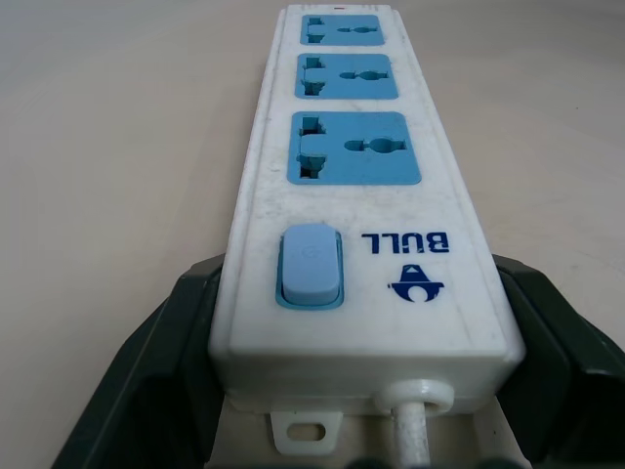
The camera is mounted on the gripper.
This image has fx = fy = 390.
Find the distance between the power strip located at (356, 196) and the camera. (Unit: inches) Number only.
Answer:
3.5
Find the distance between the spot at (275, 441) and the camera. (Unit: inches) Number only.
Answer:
3.3
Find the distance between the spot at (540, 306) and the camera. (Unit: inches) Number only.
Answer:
2.7
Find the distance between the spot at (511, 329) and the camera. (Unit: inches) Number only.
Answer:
2.6
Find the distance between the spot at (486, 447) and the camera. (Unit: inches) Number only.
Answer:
3.3
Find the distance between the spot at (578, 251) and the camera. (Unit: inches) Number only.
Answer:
4.8
